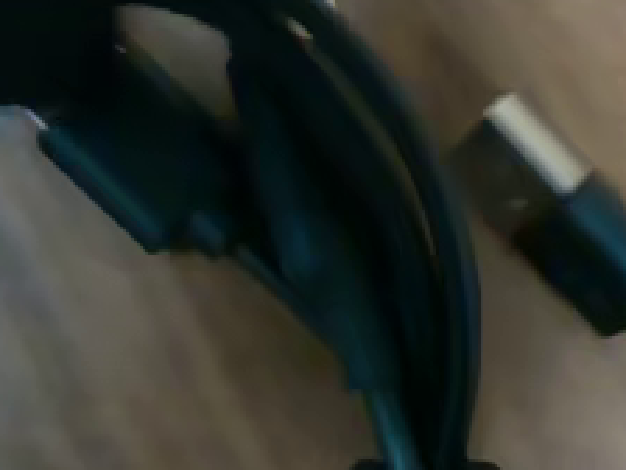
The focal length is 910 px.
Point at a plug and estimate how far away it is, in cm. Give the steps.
Pixel: (535, 188)
Endpoints: (530, 261), (605, 186)
Span in pixels = √((605 − 530)² + (261 − 186)²) = 106 px
True span ≈ 1.2 cm
Distance from the camera = focal length × true span ÷ span in pixels = 910 × 1.2 ÷ 106 = 10.3 cm
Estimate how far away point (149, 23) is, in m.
0.10
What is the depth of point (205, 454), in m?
0.10
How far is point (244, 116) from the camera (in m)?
0.10
